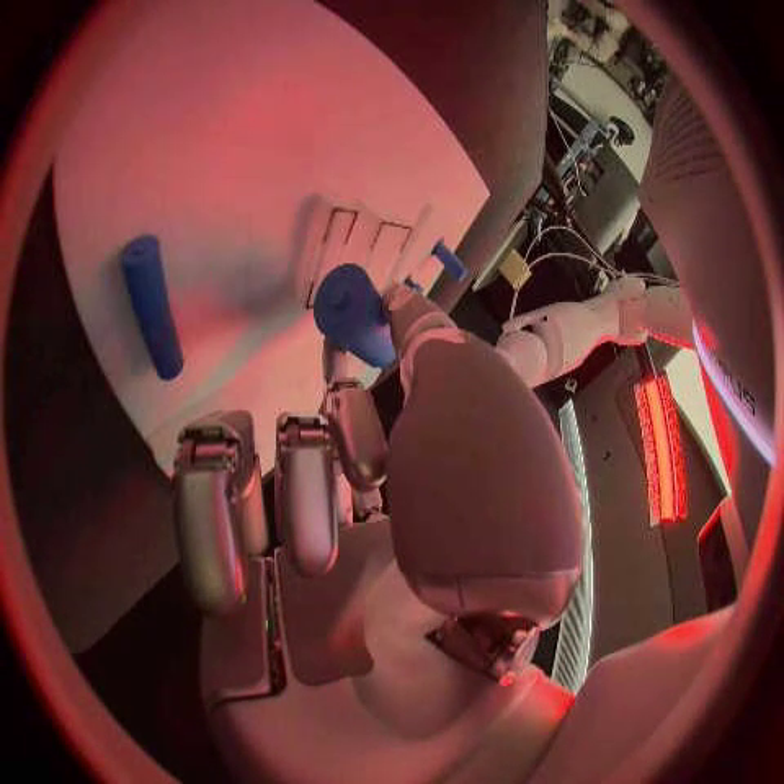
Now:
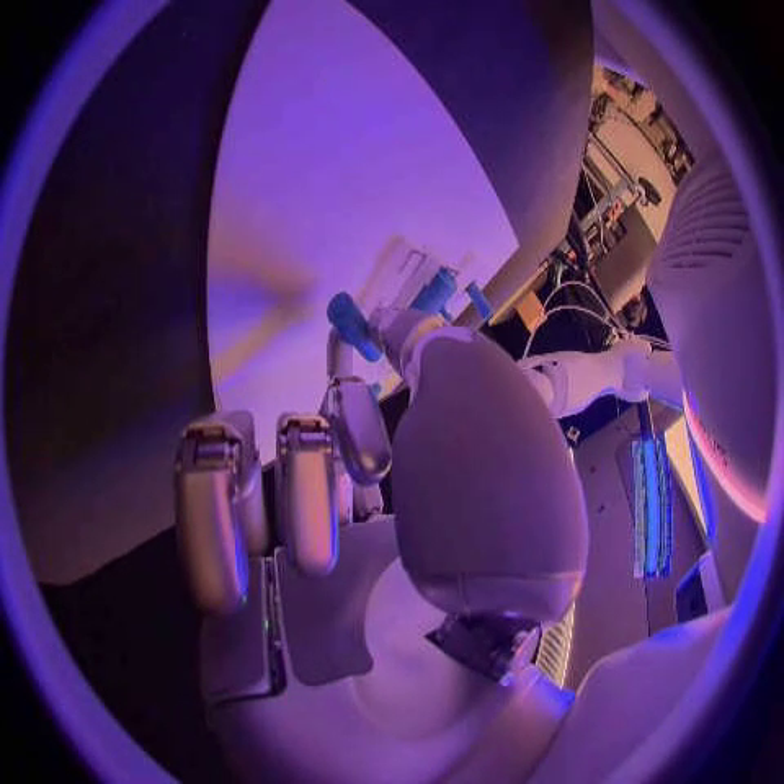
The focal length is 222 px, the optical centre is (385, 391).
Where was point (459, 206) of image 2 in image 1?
[397, 147]
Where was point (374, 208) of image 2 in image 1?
[267, 171]
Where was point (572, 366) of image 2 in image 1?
[563, 319]
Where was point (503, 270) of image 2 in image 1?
[476, 226]
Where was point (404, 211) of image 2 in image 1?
[314, 165]
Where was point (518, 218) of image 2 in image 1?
[482, 160]
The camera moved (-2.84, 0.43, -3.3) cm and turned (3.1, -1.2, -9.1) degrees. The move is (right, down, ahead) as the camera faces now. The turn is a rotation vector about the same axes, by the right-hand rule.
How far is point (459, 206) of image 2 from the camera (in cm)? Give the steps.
In image 1: (397, 147)
Lens distortion: too large to triangulate
Depth ≈ 13.8 cm
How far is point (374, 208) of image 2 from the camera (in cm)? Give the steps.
In image 1: (267, 171)
Lens distortion: too large to triangulate
Depth ≈ 10.1 cm
